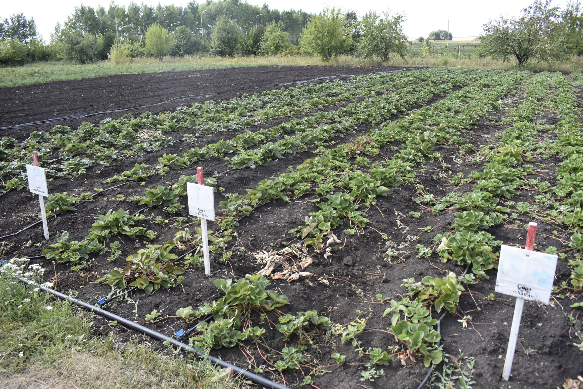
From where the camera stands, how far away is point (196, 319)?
3.31 meters

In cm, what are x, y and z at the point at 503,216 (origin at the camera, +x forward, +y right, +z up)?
(457, 251, -26)

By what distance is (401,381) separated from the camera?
261cm

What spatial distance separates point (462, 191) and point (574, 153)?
2.76 m

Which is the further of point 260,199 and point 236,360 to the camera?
point 260,199

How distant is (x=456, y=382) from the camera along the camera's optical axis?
2.58 metres

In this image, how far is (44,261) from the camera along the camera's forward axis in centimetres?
426

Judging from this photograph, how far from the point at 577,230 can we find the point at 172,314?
14.0ft

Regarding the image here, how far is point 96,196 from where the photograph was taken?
5.82m

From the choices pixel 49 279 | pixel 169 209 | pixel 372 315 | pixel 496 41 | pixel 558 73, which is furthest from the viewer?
pixel 496 41

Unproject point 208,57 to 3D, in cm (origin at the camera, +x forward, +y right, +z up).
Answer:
(4559, -976, 1612)

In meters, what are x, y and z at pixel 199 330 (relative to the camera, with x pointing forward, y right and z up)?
(3.03, -0.72, -1.06)

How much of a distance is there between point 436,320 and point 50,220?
15.9 ft

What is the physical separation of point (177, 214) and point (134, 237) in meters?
0.74

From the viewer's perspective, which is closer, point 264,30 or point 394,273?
point 394,273

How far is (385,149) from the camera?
7863mm

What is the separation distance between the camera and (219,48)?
5200cm

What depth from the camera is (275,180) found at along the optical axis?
563cm

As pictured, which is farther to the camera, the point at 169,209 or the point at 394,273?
the point at 169,209

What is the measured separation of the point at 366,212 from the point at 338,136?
4.21 m

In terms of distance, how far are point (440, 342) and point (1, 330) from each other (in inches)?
134

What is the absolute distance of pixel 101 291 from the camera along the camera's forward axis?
12.2 ft

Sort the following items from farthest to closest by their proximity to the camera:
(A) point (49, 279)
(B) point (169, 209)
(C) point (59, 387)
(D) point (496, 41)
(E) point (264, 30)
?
(E) point (264, 30), (D) point (496, 41), (B) point (169, 209), (A) point (49, 279), (C) point (59, 387)
